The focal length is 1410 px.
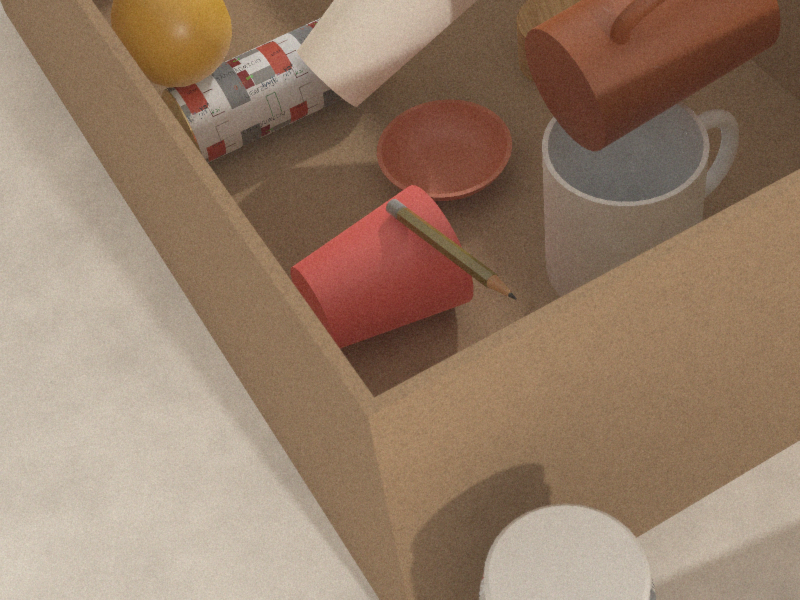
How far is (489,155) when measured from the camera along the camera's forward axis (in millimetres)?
881

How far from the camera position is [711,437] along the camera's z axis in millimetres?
683

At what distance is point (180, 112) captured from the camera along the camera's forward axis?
2.855 feet

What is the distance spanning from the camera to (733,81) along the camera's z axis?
0.908 m

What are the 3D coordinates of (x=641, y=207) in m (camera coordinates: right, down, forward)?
(0.124, -0.048, 0.725)

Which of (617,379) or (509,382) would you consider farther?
(617,379)

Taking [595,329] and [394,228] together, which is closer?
[595,329]

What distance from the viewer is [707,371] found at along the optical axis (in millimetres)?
633

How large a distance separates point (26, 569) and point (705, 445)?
35.7 centimetres

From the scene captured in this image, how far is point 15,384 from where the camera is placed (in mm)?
819

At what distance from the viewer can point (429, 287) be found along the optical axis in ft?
2.518

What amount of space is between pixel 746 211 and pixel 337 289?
0.866 ft

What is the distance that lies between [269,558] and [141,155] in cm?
22.0

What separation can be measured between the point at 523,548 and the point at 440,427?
5.8cm

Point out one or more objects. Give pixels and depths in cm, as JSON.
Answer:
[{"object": "pencil", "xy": [447, 247], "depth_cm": 73.1}, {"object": "bowl", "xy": [445, 148], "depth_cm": 89.2}]

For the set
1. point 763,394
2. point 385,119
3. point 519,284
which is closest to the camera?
point 763,394

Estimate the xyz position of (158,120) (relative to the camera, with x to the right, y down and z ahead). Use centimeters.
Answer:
(-10.8, -8.0, 62.9)

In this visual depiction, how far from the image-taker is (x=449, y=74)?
93.9cm
